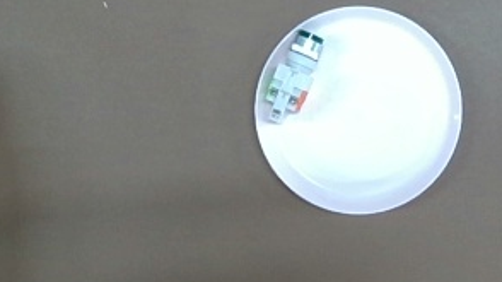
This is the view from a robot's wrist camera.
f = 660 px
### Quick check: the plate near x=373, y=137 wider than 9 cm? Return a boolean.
True

